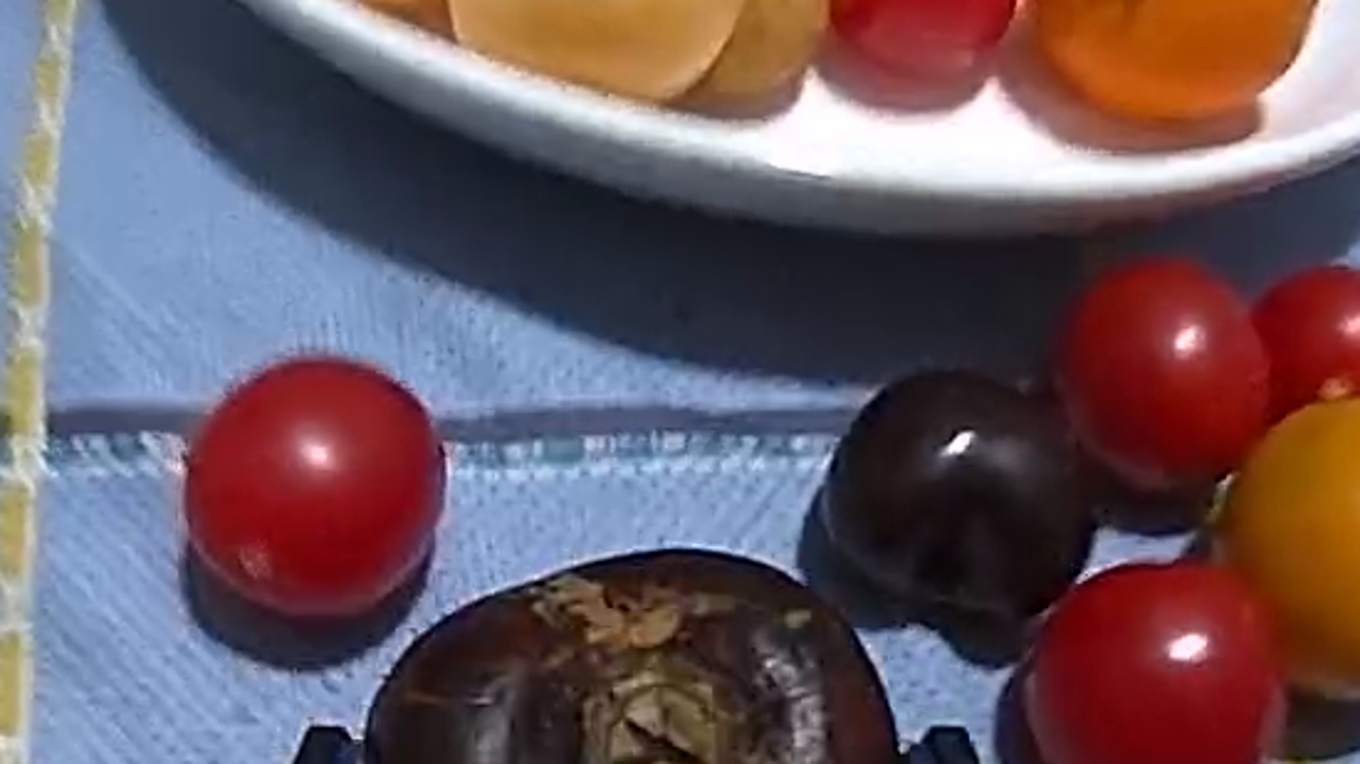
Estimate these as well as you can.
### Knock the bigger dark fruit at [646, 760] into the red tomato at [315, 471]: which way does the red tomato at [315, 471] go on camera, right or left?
Left

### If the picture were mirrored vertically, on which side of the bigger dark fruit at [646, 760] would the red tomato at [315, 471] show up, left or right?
Left

